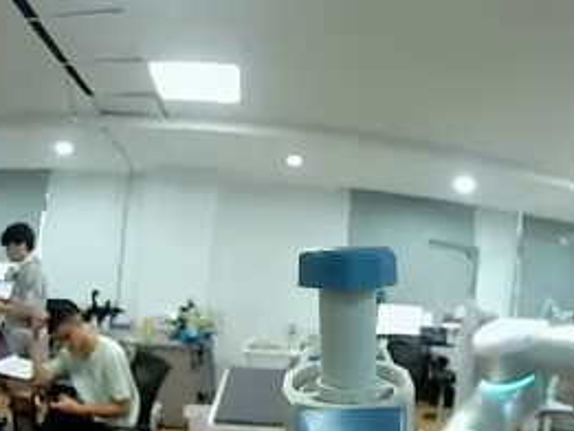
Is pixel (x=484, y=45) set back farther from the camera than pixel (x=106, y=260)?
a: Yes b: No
b: No
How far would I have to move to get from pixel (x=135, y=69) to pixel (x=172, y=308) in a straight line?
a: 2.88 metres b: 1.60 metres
a: 2.88 metres
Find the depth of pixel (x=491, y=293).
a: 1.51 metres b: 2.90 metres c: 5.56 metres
c: 5.56 metres
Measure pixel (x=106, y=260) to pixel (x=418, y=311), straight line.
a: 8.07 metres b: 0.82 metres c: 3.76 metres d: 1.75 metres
c: 3.76 metres
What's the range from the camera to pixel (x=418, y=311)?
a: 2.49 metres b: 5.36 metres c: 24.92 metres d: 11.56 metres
b: 5.36 metres
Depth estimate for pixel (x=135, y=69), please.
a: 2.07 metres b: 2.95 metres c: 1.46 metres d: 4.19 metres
b: 2.95 metres
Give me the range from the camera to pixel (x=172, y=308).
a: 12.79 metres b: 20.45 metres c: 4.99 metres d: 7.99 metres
c: 4.99 metres
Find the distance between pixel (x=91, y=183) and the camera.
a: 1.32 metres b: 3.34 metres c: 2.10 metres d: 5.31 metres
d: 5.31 metres
